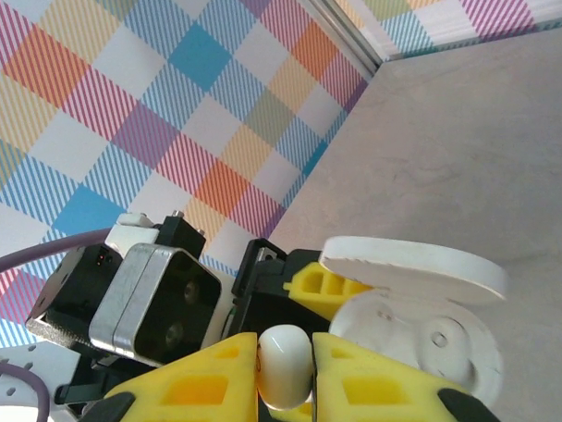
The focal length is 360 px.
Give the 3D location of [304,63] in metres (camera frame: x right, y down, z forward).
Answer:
(0.049, -0.308, 0.762)

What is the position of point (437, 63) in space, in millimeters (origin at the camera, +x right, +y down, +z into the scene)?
(275, -259, 637)

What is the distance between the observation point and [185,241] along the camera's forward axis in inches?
6.24

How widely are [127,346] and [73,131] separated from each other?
1.918ft

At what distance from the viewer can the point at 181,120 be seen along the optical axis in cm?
67.1

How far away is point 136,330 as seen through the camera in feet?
0.398

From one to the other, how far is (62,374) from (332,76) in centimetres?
73.2

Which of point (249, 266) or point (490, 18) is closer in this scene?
point (249, 266)

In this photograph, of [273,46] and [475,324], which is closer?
[475,324]

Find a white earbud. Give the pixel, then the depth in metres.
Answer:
(284, 367), 0.079 metres

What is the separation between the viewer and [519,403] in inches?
11.95

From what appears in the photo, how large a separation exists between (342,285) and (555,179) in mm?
350

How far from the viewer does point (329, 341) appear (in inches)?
3.28

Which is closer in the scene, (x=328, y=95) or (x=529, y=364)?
(x=529, y=364)

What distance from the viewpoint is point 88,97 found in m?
0.595

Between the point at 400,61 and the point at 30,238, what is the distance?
753mm

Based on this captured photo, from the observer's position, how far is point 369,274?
12.5 cm

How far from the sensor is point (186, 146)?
0.684 metres
